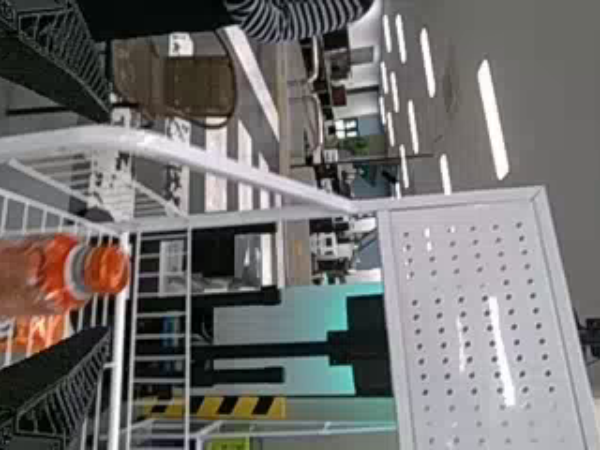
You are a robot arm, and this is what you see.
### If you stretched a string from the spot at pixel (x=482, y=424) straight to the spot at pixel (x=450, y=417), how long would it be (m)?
0.031 meters

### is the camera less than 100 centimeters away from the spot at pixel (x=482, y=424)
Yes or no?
yes

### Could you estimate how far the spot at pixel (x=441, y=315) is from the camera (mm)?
466 millimeters

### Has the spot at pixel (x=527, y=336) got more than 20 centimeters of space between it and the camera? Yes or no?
yes

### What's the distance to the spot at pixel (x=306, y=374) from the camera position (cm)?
201.7 centimeters

